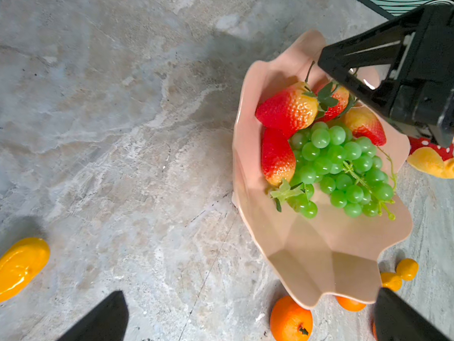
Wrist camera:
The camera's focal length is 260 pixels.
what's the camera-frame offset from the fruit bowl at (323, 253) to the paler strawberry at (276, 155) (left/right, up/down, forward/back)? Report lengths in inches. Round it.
2 left; 4 up; 1 back
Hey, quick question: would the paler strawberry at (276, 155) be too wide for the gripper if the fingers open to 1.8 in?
Nope.
